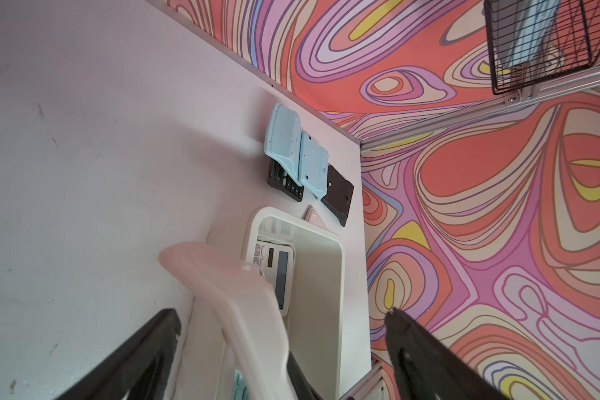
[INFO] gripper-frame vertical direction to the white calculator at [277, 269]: down
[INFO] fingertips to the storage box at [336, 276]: 0.319 meters
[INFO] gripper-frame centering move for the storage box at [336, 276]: 0.097 meters to the right; 0.204 meters down
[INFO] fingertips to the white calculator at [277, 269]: 0.381 meters
